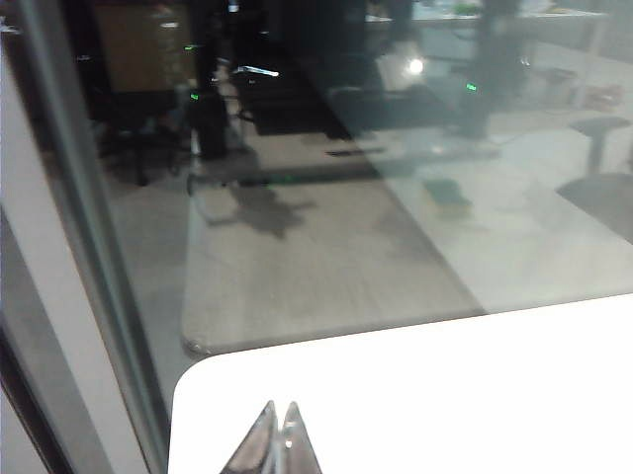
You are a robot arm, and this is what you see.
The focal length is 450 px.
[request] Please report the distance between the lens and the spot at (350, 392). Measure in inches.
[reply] ~19.3 in
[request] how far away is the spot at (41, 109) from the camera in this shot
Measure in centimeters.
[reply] ~32.0 cm
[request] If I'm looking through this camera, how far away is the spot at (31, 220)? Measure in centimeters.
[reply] ~33.9 cm
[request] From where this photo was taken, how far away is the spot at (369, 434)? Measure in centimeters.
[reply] ~44.6 cm
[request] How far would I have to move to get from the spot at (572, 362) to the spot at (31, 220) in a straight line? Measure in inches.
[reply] ~22.5 in
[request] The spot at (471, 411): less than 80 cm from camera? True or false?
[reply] True
